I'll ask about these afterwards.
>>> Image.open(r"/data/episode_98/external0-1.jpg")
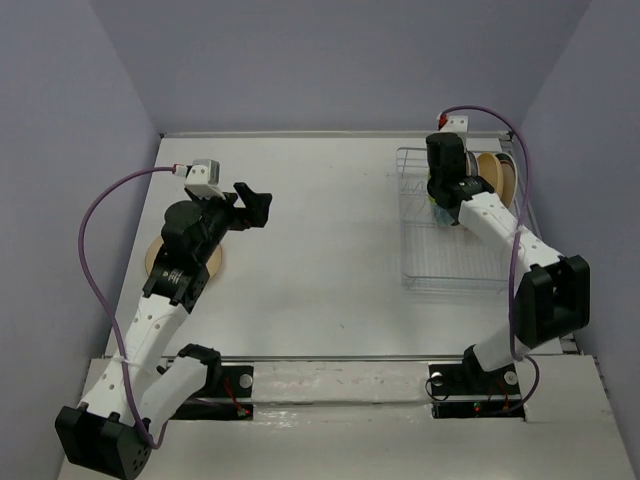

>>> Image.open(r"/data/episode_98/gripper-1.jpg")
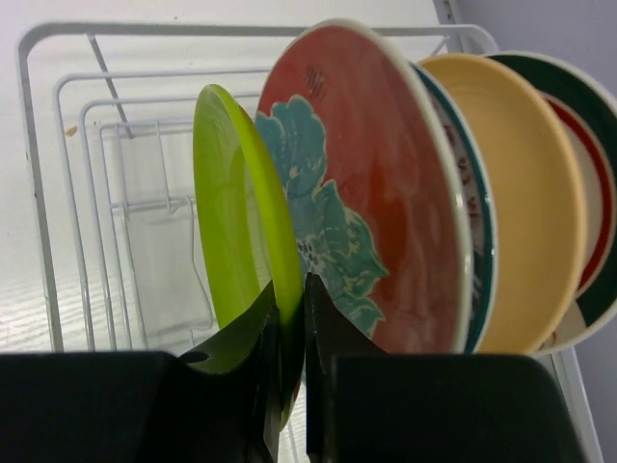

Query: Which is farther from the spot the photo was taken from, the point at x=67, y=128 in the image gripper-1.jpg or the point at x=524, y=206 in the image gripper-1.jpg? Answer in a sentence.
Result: Out of the point at x=67, y=128 in the image gripper-1.jpg and the point at x=524, y=206 in the image gripper-1.jpg, the one further from the camera is the point at x=67, y=128 in the image gripper-1.jpg.
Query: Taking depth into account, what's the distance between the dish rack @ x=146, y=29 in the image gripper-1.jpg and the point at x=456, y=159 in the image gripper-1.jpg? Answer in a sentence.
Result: The straight-line distance between the dish rack @ x=146, y=29 in the image gripper-1.jpg and the point at x=456, y=159 in the image gripper-1.jpg is 183 millimetres.
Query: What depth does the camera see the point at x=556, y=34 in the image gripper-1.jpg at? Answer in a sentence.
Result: Along the camera's viewing axis, the point at x=556, y=34 in the image gripper-1.jpg is 369 millimetres out.
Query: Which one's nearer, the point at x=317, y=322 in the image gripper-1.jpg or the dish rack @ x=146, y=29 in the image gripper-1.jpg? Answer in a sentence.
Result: Of the point at x=317, y=322 in the image gripper-1.jpg and the dish rack @ x=146, y=29 in the image gripper-1.jpg, the lower depth value goes to the point at x=317, y=322 in the image gripper-1.jpg.
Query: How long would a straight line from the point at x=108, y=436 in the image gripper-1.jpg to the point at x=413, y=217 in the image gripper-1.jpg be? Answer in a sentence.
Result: The 3D distance between the point at x=108, y=436 in the image gripper-1.jpg and the point at x=413, y=217 in the image gripper-1.jpg comes to 136 millimetres.
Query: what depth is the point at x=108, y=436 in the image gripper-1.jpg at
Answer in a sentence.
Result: The distance between the lens and the point at x=108, y=436 in the image gripper-1.jpg is 30 millimetres.
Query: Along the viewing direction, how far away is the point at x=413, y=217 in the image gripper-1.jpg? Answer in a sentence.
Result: Looking through the camera, the point at x=413, y=217 in the image gripper-1.jpg is about 151 millimetres away.
